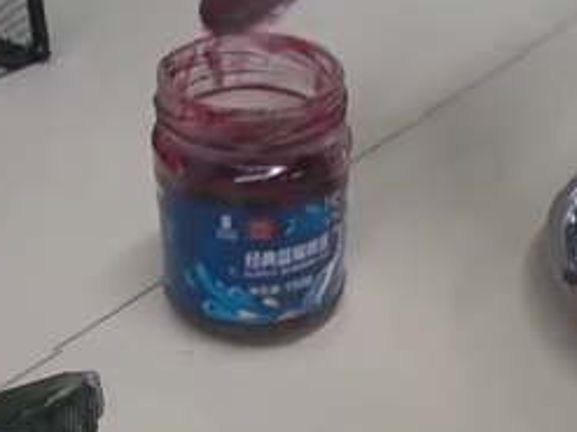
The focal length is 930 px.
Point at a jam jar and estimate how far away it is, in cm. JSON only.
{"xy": [253, 138], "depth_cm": 24.3}
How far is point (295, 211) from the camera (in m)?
0.254
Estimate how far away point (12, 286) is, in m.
0.304
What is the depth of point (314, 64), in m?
0.259
